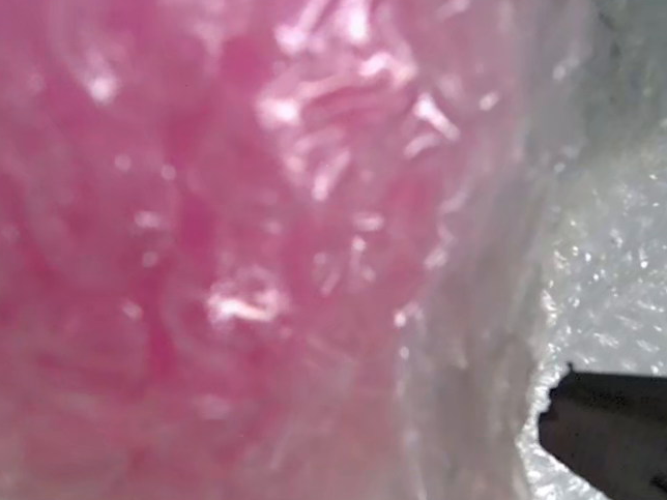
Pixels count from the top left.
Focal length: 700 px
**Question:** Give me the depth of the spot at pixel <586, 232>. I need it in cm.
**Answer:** 18 centimeters

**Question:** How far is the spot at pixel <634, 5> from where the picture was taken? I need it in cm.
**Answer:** 16 centimeters

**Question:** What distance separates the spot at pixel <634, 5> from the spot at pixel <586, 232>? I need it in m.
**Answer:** 0.05 meters

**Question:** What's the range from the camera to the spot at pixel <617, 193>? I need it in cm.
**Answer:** 18 centimeters

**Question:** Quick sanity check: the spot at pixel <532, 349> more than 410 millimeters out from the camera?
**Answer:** no

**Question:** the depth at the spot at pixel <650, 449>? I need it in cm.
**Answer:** 11 centimeters

